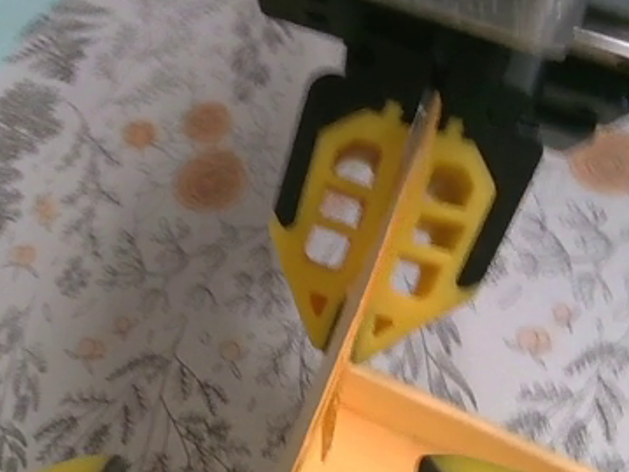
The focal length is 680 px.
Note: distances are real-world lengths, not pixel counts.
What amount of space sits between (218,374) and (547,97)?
7.59 inches

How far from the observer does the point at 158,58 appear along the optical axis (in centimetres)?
41.0

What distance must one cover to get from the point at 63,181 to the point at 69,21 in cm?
12.9

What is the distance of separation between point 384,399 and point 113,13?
319mm

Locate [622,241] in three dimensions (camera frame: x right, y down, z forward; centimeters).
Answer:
(14.3, 0.2, 32.8)

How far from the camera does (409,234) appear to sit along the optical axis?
0.164m

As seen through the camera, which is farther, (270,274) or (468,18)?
(270,274)

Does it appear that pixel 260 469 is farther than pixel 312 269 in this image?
Yes

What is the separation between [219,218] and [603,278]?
0.604ft

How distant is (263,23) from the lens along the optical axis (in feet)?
1.374

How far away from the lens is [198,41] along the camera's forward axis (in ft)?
1.364

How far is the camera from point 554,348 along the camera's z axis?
0.304 metres

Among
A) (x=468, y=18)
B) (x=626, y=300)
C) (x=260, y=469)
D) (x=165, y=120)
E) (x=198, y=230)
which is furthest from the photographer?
(x=165, y=120)

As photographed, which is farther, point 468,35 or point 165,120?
point 165,120

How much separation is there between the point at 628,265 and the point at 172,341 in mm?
212

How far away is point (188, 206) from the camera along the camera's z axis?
355 millimetres

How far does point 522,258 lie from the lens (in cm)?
32.7

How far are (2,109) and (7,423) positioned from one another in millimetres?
196

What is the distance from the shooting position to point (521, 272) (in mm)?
323

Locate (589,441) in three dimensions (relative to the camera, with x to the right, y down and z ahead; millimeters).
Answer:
(110, 83, 283)

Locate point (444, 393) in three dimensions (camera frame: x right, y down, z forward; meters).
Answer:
(0.055, 0.067, 0.297)

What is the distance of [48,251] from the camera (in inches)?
13.61

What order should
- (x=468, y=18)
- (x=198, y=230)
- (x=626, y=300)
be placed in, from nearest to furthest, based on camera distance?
(x=468, y=18), (x=626, y=300), (x=198, y=230)
